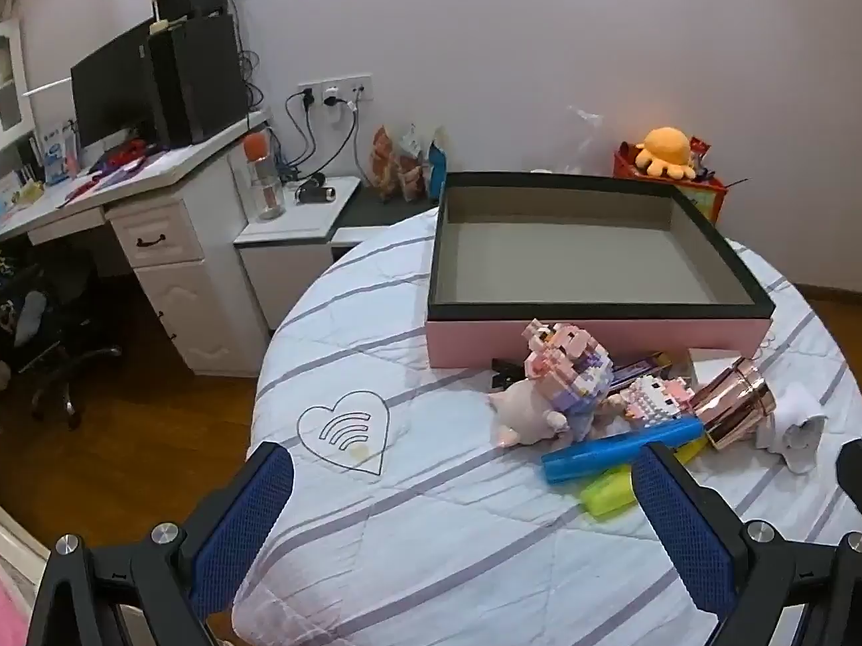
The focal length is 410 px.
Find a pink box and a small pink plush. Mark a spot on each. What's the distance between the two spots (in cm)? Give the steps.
Pink box: pixel (621, 260), depth: about 40.1 cm
Small pink plush: pixel (525, 412), depth: about 23.7 cm
Gap in the image plane: about 17.8 cm
Depth gap = 40.1 - 23.7 = 16.4 cm
Total distance = sqrt(gap in the image plane^2 + depth gap^2) = sqrt(17.8^2 + 16.4^2) = 24.2 cm
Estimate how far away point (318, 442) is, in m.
0.252
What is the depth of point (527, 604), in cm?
17.5
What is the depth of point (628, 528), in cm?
20.3
